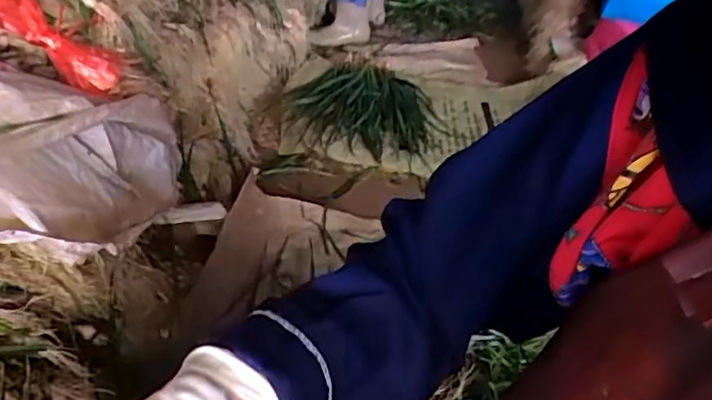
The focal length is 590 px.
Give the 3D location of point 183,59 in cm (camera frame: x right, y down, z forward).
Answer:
(-31.4, -25.6, 106.4)

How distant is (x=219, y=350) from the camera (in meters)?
0.300

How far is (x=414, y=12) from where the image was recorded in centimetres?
283.6

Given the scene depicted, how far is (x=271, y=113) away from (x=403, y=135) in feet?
1.237

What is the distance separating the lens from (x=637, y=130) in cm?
24.2

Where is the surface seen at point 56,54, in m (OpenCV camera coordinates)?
(-0.367, -0.179, 0.718)

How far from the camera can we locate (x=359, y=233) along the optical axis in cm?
130.8

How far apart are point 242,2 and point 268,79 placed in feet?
0.866

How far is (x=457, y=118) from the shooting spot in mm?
1866

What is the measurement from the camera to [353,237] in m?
1.287

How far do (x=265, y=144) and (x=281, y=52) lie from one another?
39.8 centimetres

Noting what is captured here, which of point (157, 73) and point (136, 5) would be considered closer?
point (136, 5)

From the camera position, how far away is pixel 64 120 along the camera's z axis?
1.915 ft

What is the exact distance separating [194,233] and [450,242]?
0.881m

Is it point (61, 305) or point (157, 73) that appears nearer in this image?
point (61, 305)

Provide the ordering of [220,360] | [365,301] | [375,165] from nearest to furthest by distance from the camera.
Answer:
[220,360] → [365,301] → [375,165]

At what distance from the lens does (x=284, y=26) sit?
1.799m

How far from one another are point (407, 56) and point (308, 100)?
2.400 feet

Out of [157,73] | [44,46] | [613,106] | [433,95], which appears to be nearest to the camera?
[613,106]

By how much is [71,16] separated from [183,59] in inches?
12.10

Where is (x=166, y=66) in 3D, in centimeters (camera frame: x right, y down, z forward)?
(-33.0, -23.2, 101.7)

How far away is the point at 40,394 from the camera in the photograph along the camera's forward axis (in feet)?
1.907

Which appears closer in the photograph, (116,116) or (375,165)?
(116,116)
